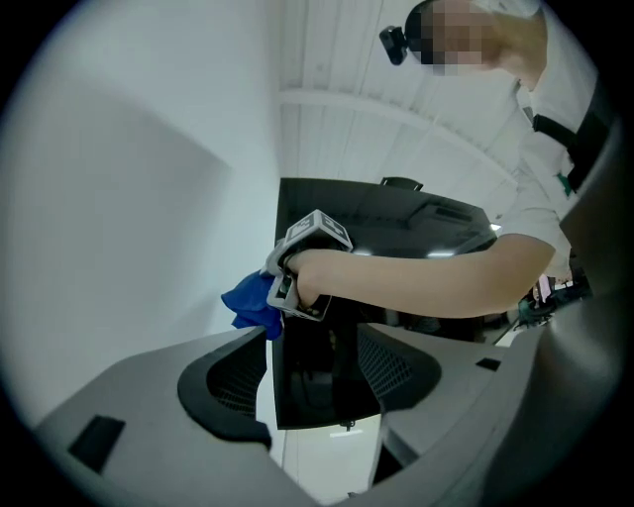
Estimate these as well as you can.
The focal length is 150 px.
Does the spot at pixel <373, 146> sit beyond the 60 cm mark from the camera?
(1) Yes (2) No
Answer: 1
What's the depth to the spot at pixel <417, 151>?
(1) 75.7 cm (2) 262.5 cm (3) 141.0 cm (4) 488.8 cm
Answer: 3
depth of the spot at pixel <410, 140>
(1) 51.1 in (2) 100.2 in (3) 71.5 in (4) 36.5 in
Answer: 1
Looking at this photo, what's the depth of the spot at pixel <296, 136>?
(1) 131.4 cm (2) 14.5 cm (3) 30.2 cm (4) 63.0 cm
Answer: 1
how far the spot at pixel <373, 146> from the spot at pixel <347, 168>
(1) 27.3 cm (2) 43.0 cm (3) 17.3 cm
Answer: 2
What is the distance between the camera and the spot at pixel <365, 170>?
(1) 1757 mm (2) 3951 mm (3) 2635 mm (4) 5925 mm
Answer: 1
